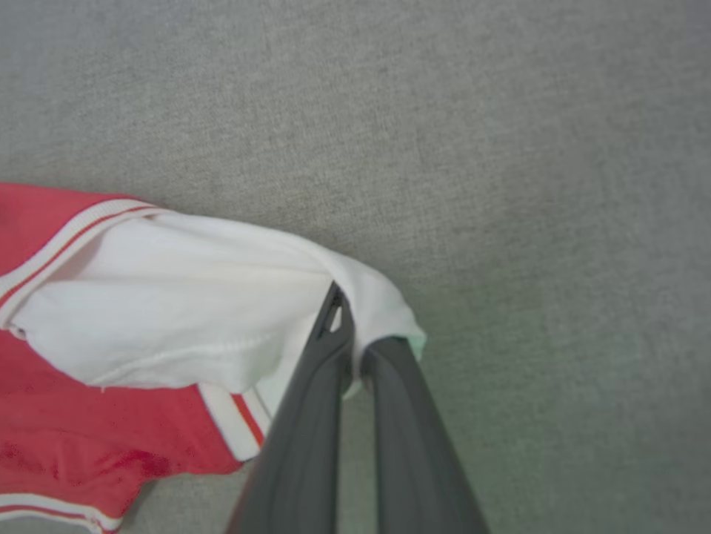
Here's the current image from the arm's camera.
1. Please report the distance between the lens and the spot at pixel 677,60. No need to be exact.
12 cm
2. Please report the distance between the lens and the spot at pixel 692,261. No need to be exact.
12 cm
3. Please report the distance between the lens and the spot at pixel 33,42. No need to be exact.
19 cm
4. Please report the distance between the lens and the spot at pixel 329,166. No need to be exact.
14 cm
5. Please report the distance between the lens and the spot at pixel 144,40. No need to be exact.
17 cm
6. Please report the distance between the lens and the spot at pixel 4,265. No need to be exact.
14 cm
